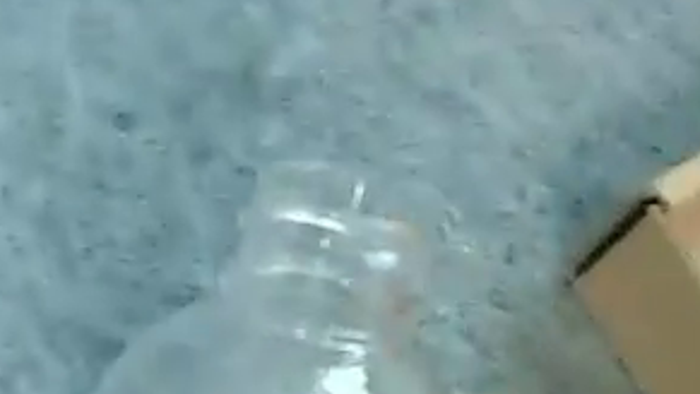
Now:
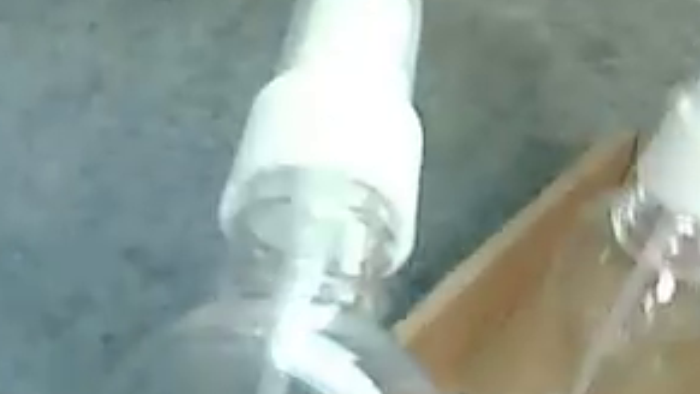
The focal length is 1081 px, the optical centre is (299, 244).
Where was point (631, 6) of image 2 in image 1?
out of view
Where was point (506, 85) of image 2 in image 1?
out of view
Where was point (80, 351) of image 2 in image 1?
[351, 12]
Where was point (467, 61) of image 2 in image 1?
out of view
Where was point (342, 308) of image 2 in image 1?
moved
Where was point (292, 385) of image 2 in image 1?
moved
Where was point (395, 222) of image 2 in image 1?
moved
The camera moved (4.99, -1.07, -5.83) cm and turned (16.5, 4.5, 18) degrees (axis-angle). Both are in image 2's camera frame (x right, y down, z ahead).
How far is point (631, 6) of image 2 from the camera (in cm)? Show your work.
Match in image 1: out of view, so can't triangulate
Estimated depth ≈ 44.8 cm
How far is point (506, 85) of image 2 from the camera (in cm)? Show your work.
Match in image 1: out of view, so can't triangulate
Estimated depth ≈ 40.9 cm
